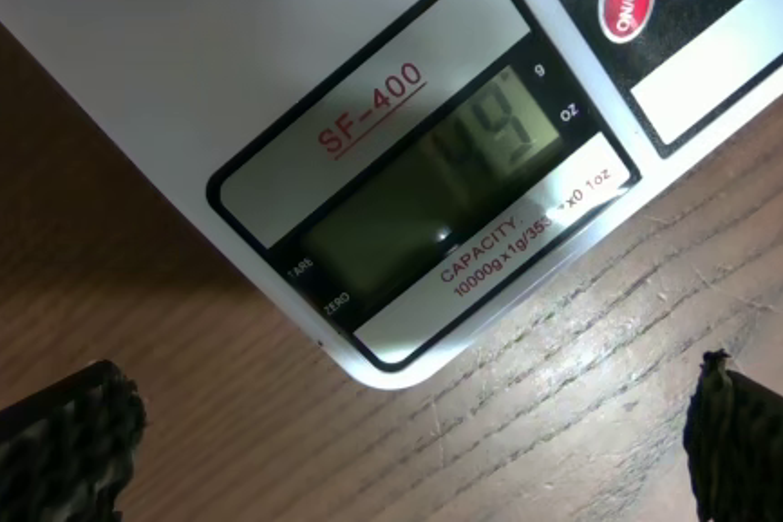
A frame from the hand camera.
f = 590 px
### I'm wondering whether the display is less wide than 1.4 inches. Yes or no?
yes

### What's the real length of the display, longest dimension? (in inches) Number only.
2.0

